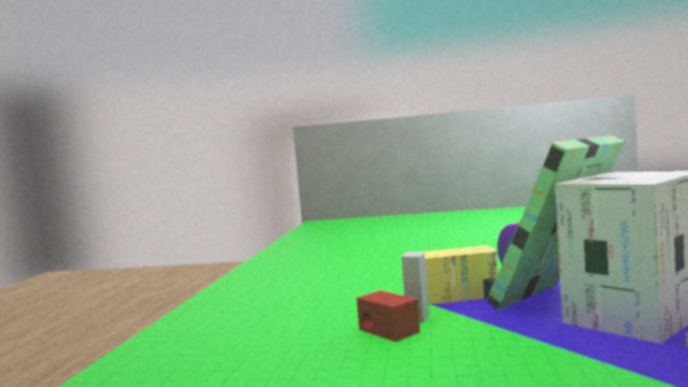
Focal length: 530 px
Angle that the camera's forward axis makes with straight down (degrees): 85
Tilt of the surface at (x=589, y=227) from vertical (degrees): 0
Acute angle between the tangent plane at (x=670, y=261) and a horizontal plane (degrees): 90
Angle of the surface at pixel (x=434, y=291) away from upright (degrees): 0
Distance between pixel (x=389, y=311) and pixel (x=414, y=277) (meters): 0.07
